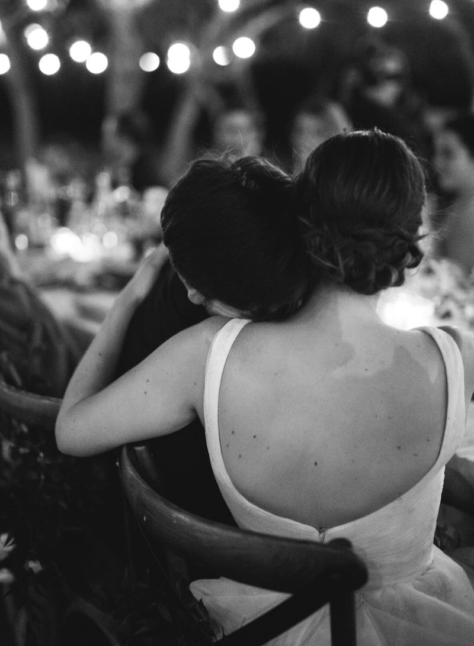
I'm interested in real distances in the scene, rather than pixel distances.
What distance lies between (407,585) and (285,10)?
6370 millimetres

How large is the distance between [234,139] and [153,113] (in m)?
3.73

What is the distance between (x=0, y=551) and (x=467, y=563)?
4.57 ft

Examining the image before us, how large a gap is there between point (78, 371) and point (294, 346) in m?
0.43

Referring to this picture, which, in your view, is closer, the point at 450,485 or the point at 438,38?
the point at 450,485

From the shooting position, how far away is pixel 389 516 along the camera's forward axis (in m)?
1.01

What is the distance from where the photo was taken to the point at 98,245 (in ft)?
11.8

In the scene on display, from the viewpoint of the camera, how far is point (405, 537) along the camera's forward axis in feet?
3.42

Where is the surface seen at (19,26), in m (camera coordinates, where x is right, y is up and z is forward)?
(-1.94, 2.65, 5.60)

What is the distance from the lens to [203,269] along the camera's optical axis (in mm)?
949

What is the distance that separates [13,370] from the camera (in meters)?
1.62

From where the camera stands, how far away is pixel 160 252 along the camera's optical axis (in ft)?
4.12

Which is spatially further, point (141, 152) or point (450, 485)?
point (141, 152)

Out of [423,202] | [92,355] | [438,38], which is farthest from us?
[438,38]

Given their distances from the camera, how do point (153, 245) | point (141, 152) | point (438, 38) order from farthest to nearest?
point (438, 38), point (141, 152), point (153, 245)

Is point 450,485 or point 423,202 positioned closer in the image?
point 423,202

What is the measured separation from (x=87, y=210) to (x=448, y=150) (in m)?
2.28

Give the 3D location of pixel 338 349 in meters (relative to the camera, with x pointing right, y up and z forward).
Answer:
(0.16, -0.04, 0.97)

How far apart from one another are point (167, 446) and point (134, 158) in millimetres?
4623

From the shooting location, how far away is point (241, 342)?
97 cm

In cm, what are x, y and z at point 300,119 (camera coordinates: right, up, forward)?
(45, 144, 445)

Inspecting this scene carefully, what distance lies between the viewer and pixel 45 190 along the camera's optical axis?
429 cm

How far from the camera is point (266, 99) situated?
805 centimetres
